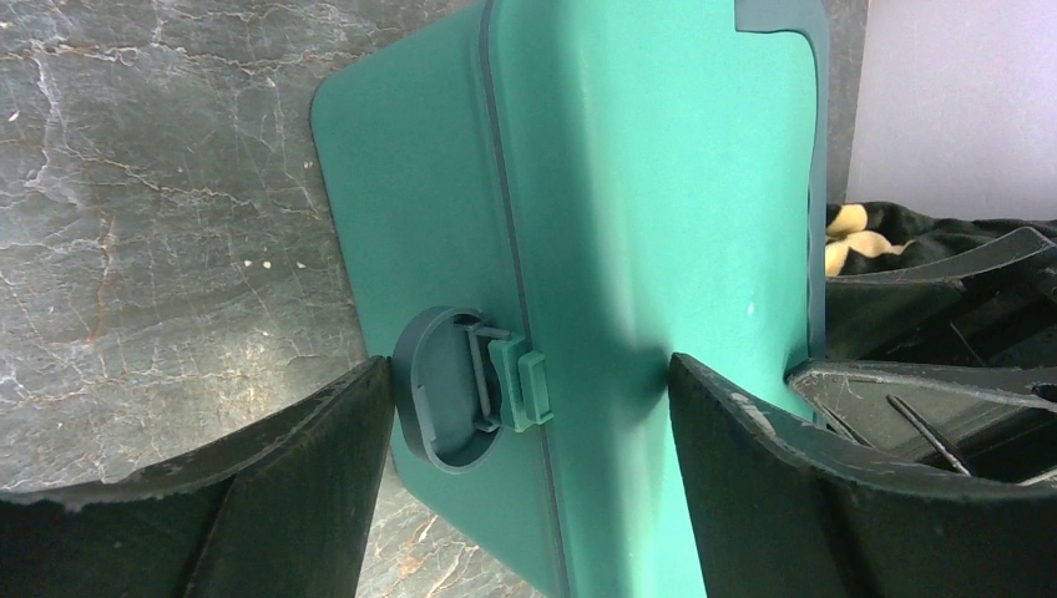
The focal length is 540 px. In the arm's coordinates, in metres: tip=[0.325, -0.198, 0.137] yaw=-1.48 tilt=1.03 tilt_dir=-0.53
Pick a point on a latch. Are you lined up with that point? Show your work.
Latch: at (468, 370)
Spot straight below the gripper: (529, 367)
Gap right in the image ~ -0.009 m
Gap up in the image ~ -0.001 m
Image right, in the arm's axes = (cos(yaw), sin(yaw)) = (cos(-1.48), sin(-1.48)) = (0.091, -0.996)
Image up, in the arm's axes = (-sin(yaw), cos(yaw)) = (0.996, 0.091)
Move = gap right * image right + gap up * image up = -0.009 * (0.091, -0.996) + (-0.001) * (0.996, 0.091) = (-0.002, 0.009) m
New position = tip + move = (0.325, -0.198) + (-0.002, 0.009) = (0.323, -0.189) m
Distance to move = sqrt((-0.002)**2 + 0.009**2) = 0.009 m
Lined up (within 0.02 m)? 0.009 < 0.02, so yes
